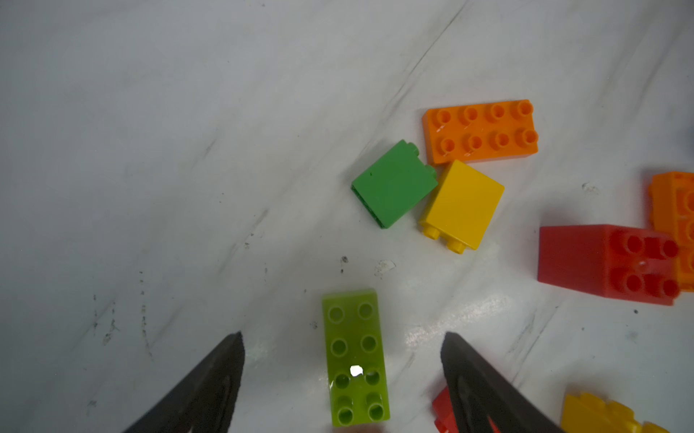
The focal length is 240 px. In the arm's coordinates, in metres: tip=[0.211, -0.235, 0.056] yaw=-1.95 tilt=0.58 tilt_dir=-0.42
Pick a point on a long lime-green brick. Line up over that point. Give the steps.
Long lime-green brick: pixel (355, 360)
Where the gripper would land: (342, 318)
Gap right in the picture ≈ 0.007 m
Gap up in the picture ≈ -0.021 m
Picture right, in the arm's axes = (cos(yaw), sin(yaw)) = (cos(-1.95), sin(-1.95)) = (-0.370, -0.929)
Picture up, in the arm's axes = (-sin(yaw), cos(yaw)) = (0.929, -0.370)
Move = gap right × picture right + gap up × picture up = 0.007 × (-0.370, -0.929) + (-0.021) × (0.929, -0.370) = (-0.022, 0.001) m
Target = tip + move = (0.211, -0.235) + (-0.022, 0.001) = (0.189, -0.234) m
Distance to move = √((-0.022)² + 0.001²) = 0.022 m
Lined up before the move (within 0.02 m)? 0.022 ≥ 0.02, so no
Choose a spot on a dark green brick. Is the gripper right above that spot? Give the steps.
Dark green brick: pixel (395, 183)
Where the gripper would land: (342, 318)
Gap right in the picture ≈ 0.030 m
Gap up in the picture ≈ 0.069 m
Picture right, in the arm's axes = (cos(yaw), sin(yaw)) = (cos(-1.95), sin(-1.95)) = (-0.370, -0.929)
Picture up, in the arm's axes = (-sin(yaw), cos(yaw)) = (0.929, -0.370)
Move = gap right × picture right + gap up × picture up = 0.030 × (-0.370, -0.929) + 0.069 × (0.929, -0.370) = (0.053, -0.053) m
Target = tip + move = (0.211, -0.235) + (0.053, -0.053) = (0.264, -0.288) m
Distance to move = √(0.053² + (-0.053)²) = 0.075 m
Lined up (within 0.02 m)? 0.075 ≥ 0.02, so no
